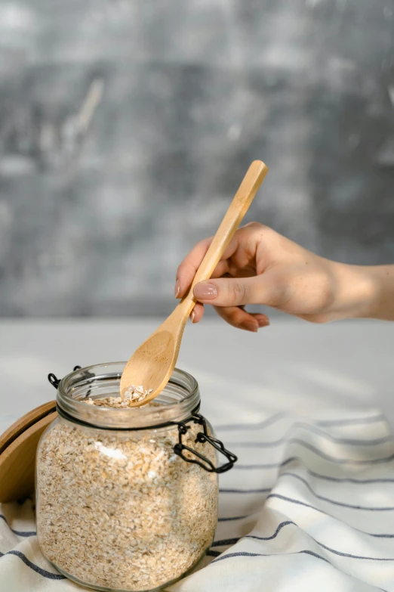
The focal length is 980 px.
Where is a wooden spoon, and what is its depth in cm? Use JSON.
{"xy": [172, 328], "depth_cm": 66.3}
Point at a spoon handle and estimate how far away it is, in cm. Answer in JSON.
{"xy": [227, 227], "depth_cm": 68.9}
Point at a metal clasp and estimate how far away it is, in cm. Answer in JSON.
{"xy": [202, 440], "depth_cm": 61.5}
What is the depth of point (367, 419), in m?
0.857
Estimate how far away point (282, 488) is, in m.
0.701
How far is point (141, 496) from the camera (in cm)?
58.9
